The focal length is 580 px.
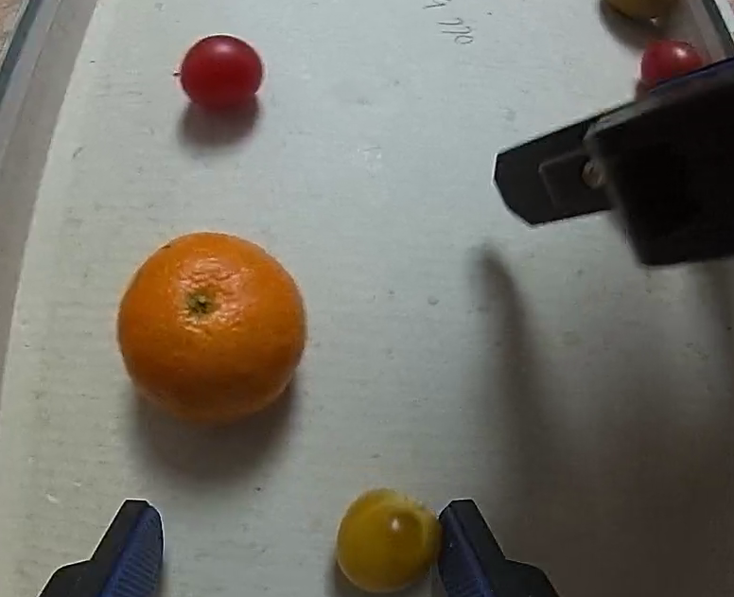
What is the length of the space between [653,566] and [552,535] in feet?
0.109

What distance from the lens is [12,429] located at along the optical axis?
12.4 cm

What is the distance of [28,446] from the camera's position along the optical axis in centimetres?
12.3

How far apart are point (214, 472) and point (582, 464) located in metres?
0.090

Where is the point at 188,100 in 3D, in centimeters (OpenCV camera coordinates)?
(-4.9, -5.7, 15.5)

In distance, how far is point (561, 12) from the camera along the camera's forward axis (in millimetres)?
181

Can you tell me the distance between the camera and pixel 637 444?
13.8 cm

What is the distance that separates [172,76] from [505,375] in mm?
125

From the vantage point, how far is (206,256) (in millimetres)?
110

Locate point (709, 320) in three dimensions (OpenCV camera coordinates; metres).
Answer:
(0.102, 0.004, 0.152)

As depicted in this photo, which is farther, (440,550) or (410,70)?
(410,70)

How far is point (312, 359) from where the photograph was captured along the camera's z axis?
135mm

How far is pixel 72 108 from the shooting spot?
0.501ft

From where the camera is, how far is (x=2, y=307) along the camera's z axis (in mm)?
128

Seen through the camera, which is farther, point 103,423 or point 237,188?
point 237,188

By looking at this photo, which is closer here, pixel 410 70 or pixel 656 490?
pixel 656 490

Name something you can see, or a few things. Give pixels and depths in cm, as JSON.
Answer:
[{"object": "red tomato", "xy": [221, 71], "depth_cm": 13.8}, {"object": "small yellow tomato", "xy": [385, 537], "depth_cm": 11.0}]

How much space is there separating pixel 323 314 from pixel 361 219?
0.027 metres
